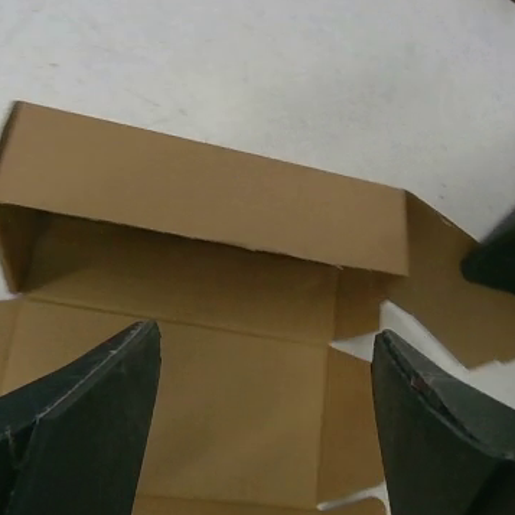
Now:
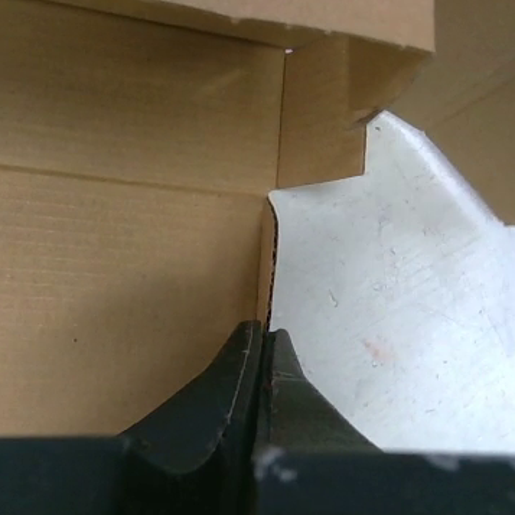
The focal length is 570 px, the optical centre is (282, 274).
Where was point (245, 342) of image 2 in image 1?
on the gripper
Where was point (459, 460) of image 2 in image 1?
on the gripper
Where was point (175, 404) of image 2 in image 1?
on the gripper
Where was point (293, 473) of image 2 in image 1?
on the gripper
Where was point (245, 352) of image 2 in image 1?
on the gripper
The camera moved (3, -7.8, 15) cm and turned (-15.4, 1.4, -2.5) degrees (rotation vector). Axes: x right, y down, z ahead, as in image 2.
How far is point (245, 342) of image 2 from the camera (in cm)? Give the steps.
Match in image 1: it moves with the camera, so can't triangulate
Depth by eye ≈ 12.7 cm
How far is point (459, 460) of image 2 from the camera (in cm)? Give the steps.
Match in image 1: it moves with the camera, so can't triangulate
Depth by eye ≈ 3.3 cm
